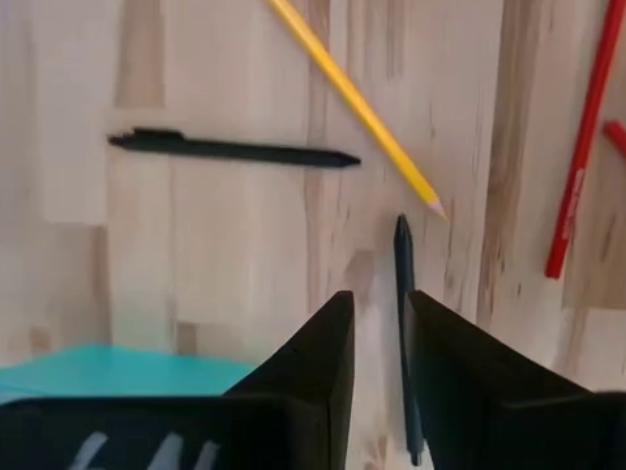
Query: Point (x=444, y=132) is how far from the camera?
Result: 8.7 in
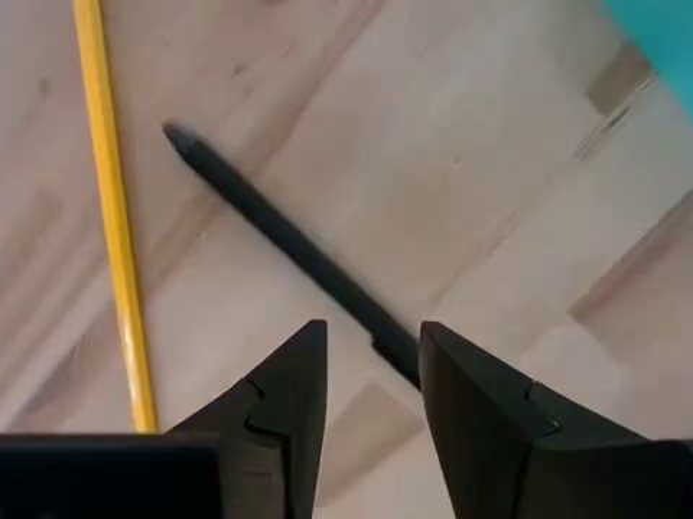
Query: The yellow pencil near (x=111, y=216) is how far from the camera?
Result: 6.0 in
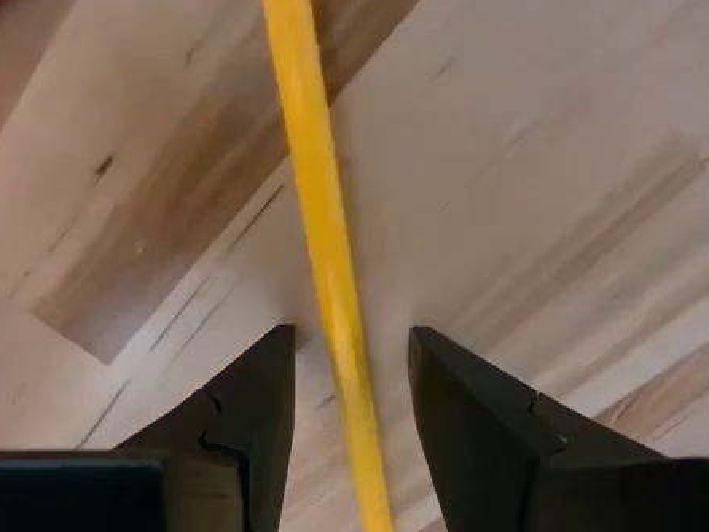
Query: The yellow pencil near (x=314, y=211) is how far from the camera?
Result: 3.6 in
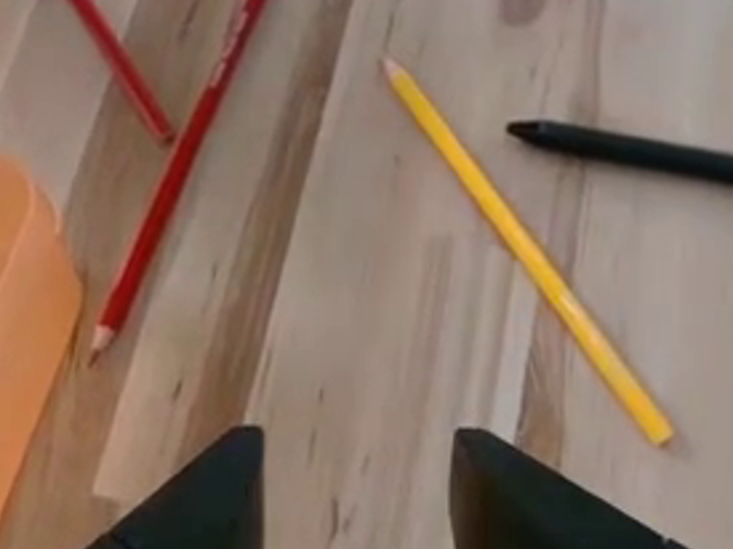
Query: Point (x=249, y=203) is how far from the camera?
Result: 12.5 in
